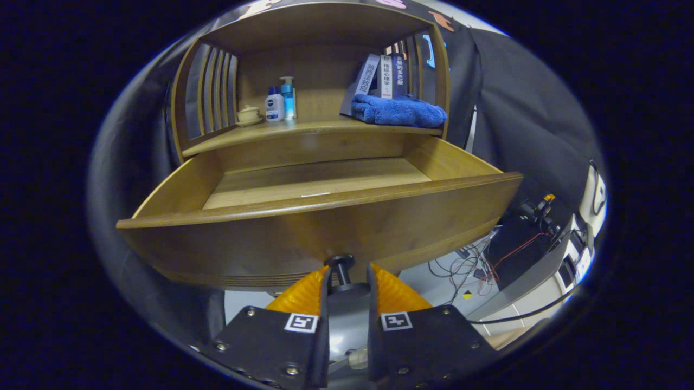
The direct distance between the countertop located at (304, 129) and the small lidded cup located at (249, 114) works out to 31.8 cm.
Straight-line distance, the small dark knob located at (340, 265) to the blue towel located at (398, 111): 28.6 cm.
Going straight from point (381, 116) to the wooden cabinet located at (314, 71) covers 42.3 cm.
Between the countertop located at (304, 129) and point (410, 91), the nearer to the camera turns out to be the countertop located at (304, 129).
The range from the camera to the wooden cabinet located at (314, 71) is 43.3 cm.
The photo places the blue towel located at (398, 111) at a depth of 26.3 cm.
Depth comparison of the small lidded cup located at (249, 114) and point (379, 128): the farther is the small lidded cup located at (249, 114).
